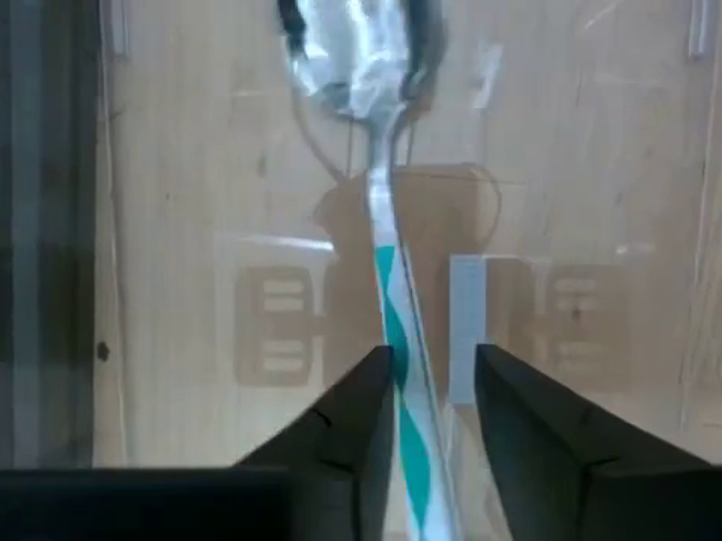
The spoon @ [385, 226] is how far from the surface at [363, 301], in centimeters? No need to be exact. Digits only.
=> 2
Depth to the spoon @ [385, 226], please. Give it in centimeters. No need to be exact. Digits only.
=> 12
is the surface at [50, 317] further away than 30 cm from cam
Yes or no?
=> no
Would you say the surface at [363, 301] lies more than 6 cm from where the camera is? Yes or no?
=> yes
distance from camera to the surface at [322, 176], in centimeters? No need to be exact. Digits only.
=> 12
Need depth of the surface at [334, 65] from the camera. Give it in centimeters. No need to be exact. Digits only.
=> 11
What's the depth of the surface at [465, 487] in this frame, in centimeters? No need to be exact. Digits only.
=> 12
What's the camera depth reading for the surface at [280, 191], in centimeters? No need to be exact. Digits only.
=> 12
